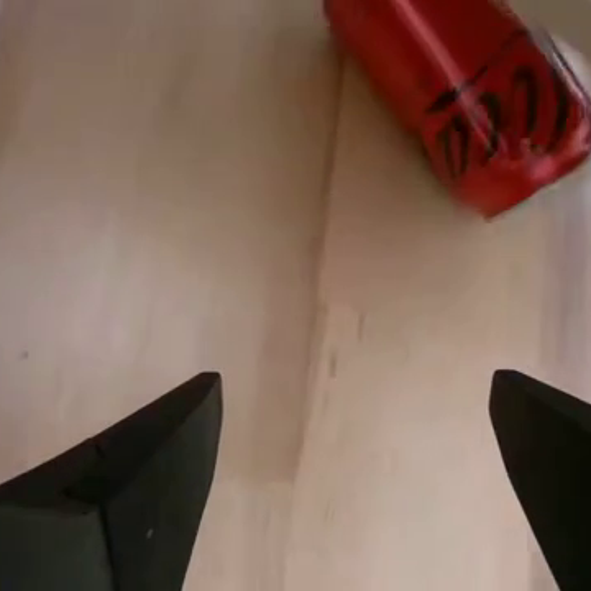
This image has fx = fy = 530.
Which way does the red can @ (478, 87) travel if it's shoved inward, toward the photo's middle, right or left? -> left
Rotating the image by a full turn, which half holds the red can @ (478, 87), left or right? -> right
